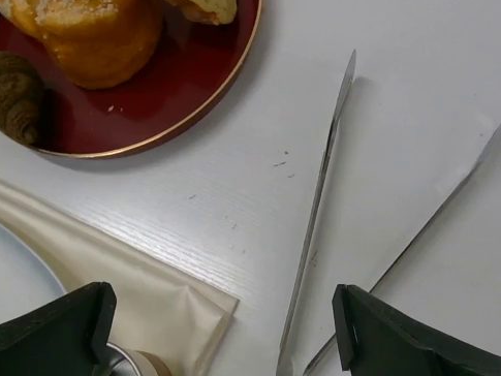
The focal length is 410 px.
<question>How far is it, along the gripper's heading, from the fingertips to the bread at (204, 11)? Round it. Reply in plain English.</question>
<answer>Depth-wise, along the approach, the bread at (204, 11) lies in front of the fingers by 28 centimeters.</answer>
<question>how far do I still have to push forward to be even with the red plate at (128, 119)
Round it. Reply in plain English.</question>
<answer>Depth-wise, along the approach, the red plate at (128, 119) lies in front of the fingers by 25 centimeters.</answer>
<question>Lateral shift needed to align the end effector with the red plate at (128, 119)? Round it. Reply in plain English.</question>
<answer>The lateral move that lines the hand up with the red plate at (128, 119) is 10 centimeters left.</answer>
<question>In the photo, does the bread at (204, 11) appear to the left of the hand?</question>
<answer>yes</answer>
